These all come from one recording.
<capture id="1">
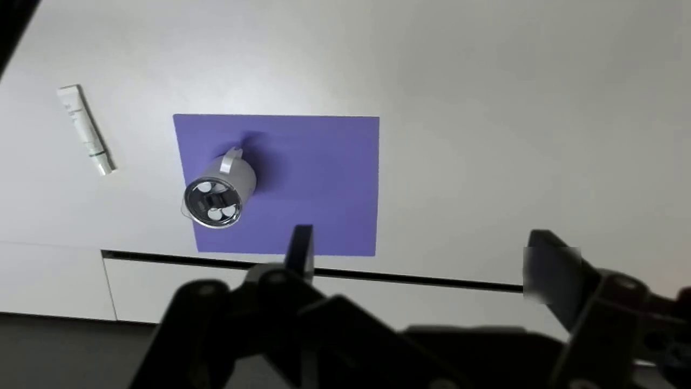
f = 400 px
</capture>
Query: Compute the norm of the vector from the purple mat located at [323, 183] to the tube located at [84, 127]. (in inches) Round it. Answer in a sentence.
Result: The purple mat located at [323, 183] and the tube located at [84, 127] are 15 inches apart.
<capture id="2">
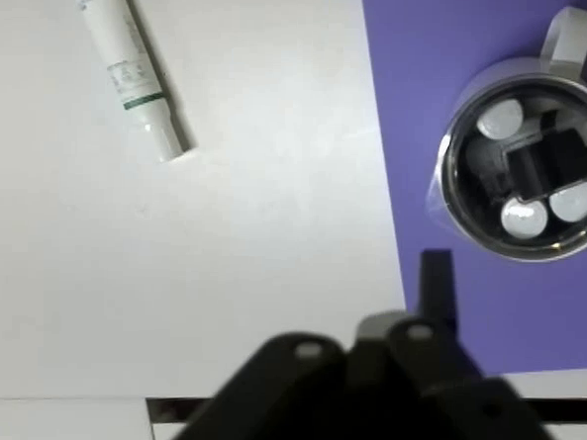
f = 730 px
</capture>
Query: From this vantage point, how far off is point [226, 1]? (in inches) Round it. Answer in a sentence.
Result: Point [226, 1] sits 16 inches from the camera.
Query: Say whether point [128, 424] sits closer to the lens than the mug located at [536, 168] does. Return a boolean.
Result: false
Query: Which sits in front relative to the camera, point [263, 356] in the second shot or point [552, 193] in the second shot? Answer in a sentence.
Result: When point [263, 356] in the second shot and point [552, 193] in the second shot are compared by distance to the camera, the closer is point [263, 356] in the second shot.
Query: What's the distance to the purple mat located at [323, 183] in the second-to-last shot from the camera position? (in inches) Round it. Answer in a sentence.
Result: The camera is separated from the purple mat located at [323, 183] in the second-to-last shot by 26 inches.
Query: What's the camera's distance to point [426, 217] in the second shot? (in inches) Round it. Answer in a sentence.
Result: Point [426, 217] in the second shot has a depth from the camera of 17 inches.
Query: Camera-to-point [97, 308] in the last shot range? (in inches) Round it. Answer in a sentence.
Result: Point [97, 308] in the last shot is at a depth of 20 inches.
